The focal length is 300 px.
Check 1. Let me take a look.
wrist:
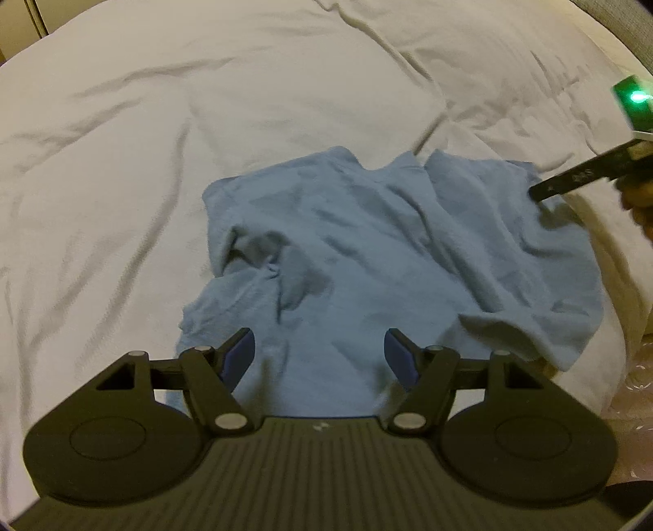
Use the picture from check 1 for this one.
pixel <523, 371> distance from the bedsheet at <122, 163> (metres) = 0.36
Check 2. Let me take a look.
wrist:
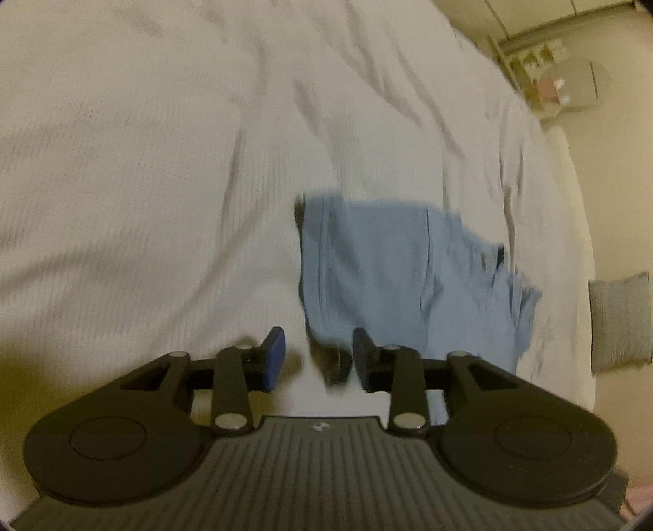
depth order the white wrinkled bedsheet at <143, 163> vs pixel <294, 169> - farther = pixel <294, 169>
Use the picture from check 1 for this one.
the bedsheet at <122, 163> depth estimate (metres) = 0.25
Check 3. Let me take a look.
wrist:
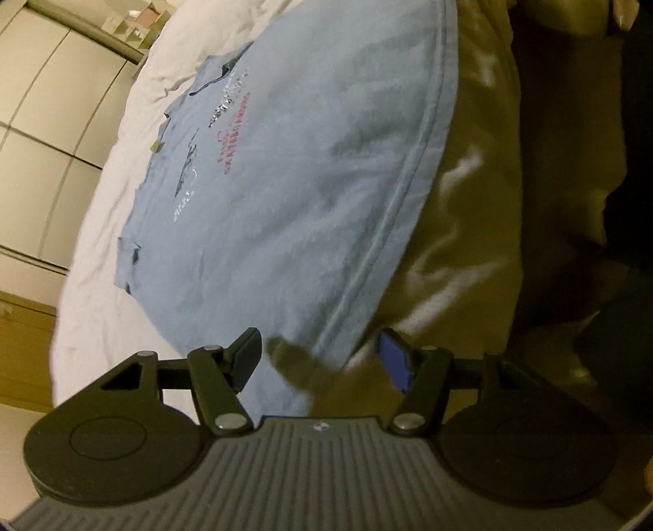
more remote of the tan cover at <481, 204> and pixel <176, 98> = pixel <176, 98>
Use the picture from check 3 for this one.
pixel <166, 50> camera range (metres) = 0.56
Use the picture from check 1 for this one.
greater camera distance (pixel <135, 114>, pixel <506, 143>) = pixel <506, 143>
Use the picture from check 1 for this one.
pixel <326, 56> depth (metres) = 0.33
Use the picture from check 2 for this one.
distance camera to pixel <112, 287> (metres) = 0.10
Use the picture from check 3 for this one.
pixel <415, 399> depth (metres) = 0.07
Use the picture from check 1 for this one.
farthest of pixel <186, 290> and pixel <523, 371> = pixel <186, 290>
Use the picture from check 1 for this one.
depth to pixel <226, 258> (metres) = 0.21
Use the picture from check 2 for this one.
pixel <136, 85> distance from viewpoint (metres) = 0.11
